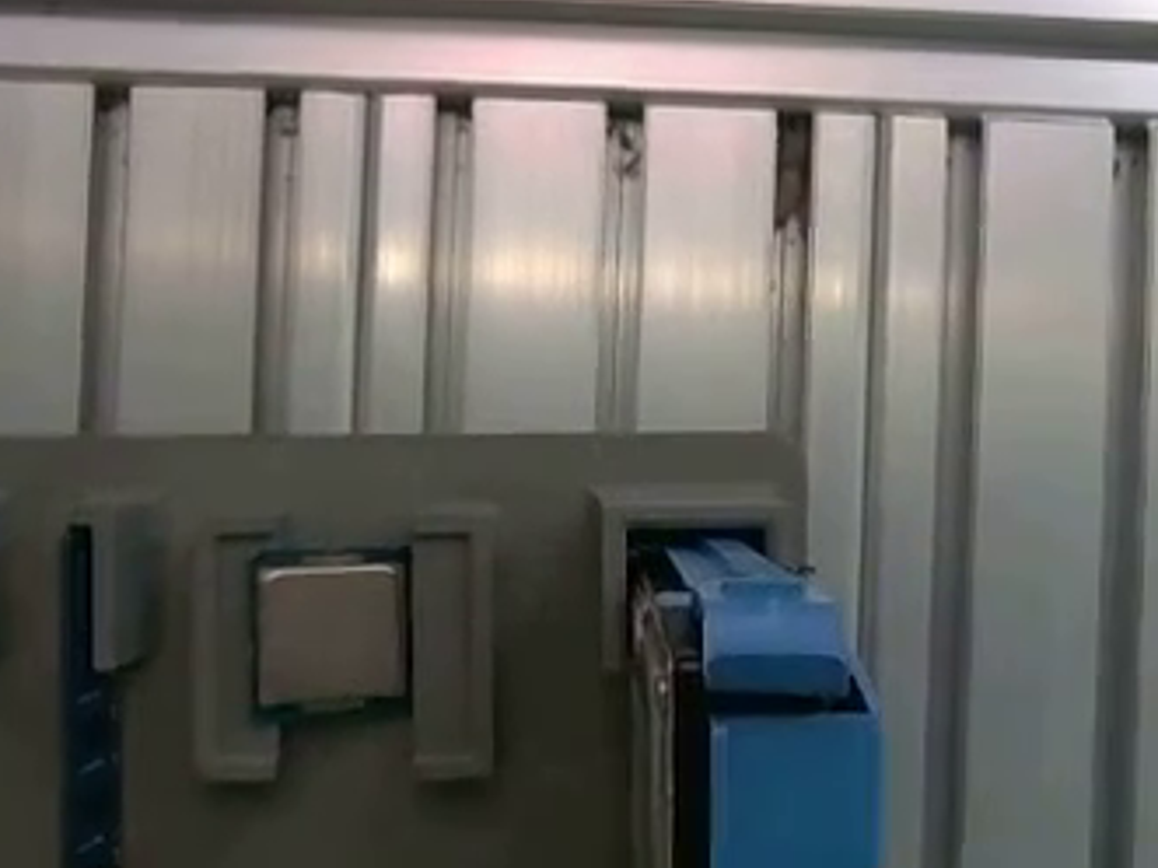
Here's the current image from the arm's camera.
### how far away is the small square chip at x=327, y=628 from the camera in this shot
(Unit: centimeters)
30.1 cm.

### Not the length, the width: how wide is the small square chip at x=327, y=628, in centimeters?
3.2 cm.

